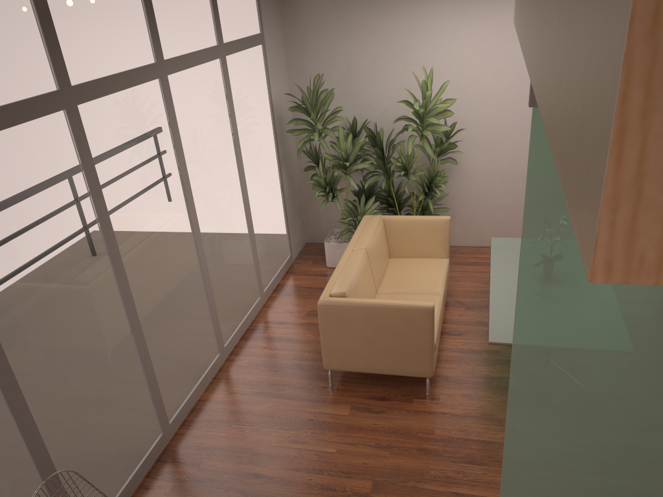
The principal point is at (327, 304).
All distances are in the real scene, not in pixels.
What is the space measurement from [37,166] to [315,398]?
8.48 feet

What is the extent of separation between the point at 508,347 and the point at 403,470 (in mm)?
1704

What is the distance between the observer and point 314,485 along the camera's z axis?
3.74 m

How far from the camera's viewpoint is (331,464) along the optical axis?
390 cm

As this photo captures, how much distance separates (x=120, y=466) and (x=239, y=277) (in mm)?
2164

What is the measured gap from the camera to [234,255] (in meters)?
5.19

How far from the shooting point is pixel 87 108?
10.5 feet

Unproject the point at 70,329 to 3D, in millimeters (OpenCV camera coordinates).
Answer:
(-1416, 139, 3155)

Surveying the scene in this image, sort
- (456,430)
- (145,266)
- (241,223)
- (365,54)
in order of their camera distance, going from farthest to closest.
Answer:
1. (365,54)
2. (241,223)
3. (456,430)
4. (145,266)

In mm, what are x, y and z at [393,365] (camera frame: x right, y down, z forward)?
(506, 476, 4383)

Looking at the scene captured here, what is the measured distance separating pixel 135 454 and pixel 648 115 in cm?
391

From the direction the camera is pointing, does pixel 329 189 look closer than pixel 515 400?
No

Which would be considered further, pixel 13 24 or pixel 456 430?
pixel 456 430

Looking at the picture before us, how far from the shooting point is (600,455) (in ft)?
5.96

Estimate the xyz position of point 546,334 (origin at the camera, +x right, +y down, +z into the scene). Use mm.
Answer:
(633, 89, 1654)

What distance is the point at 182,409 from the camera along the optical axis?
4386 mm

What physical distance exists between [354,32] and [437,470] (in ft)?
14.7

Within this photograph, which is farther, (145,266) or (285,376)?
(285,376)

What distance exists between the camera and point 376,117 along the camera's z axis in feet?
20.7

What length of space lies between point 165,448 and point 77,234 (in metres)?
1.77

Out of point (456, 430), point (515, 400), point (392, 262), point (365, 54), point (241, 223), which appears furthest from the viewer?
point (365, 54)

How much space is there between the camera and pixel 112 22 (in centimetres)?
338

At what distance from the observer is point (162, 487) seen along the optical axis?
3.84 metres
